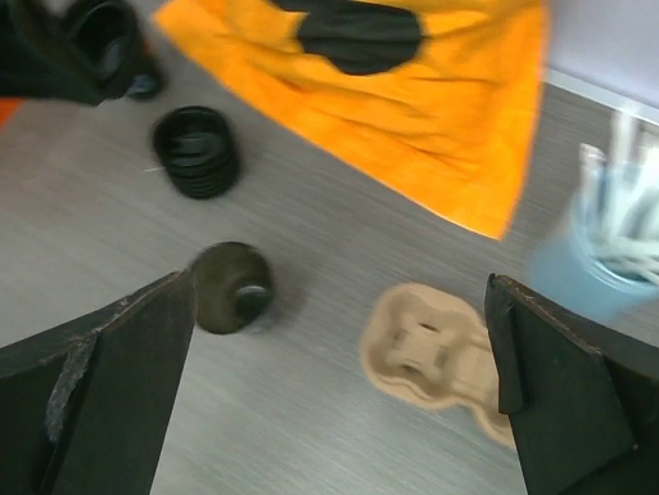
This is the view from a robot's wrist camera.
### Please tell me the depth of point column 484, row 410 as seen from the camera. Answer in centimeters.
44.0 cm

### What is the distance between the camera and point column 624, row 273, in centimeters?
38.5 cm

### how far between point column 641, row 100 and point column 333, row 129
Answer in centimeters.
37.9 cm

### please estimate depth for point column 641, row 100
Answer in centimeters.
59.1 cm

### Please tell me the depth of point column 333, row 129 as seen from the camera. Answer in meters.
0.611 m

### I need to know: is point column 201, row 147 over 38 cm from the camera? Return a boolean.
true

